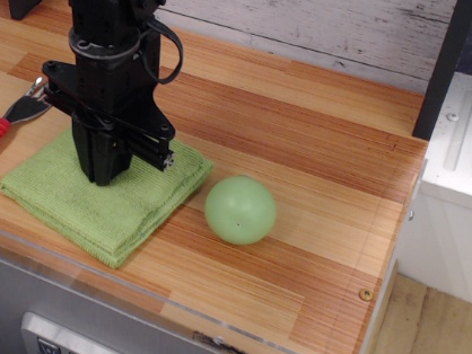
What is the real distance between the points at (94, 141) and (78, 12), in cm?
10.1
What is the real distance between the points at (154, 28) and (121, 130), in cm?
6.4
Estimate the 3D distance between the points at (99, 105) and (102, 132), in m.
0.021
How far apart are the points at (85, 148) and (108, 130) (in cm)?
3.0
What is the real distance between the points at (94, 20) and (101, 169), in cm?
11.0
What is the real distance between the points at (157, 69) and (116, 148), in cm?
5.4
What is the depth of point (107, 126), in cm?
42.1
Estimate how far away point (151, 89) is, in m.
0.420
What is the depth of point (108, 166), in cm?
42.8
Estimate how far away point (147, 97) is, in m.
0.414
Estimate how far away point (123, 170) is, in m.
0.455
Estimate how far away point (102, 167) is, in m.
0.435
